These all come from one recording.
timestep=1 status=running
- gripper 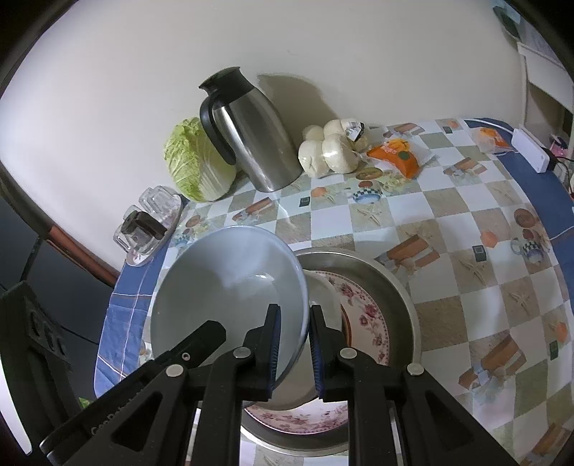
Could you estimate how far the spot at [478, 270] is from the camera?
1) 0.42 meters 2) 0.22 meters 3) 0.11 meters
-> 2)
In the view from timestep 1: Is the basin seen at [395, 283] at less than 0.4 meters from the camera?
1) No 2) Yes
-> 2)
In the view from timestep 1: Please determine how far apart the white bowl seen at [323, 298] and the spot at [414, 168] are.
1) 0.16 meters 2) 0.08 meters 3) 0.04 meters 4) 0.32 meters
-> 4)
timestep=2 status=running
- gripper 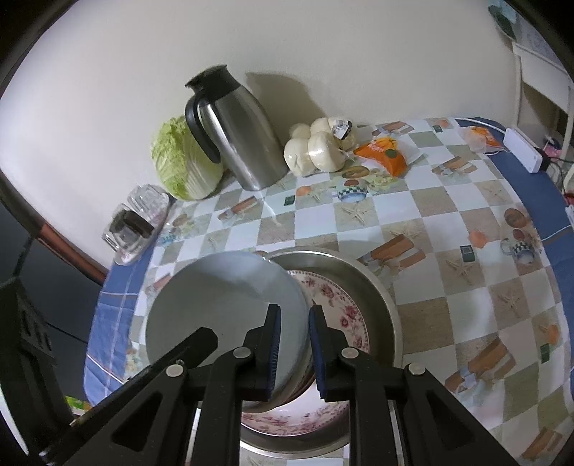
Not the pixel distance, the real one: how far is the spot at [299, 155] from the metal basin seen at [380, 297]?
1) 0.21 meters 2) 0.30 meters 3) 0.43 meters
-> 2)
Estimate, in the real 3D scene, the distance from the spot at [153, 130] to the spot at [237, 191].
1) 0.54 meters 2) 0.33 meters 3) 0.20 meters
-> 2)
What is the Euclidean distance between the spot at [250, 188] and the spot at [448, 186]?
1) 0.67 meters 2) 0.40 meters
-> 2)
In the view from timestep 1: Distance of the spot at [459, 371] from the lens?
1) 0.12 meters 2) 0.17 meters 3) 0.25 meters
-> 2)
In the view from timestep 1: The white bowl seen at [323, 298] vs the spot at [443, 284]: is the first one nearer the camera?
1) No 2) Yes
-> 2)
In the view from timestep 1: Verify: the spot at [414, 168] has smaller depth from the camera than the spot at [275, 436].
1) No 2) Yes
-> 1)
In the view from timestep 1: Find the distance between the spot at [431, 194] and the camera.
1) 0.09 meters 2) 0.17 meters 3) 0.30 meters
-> 3)
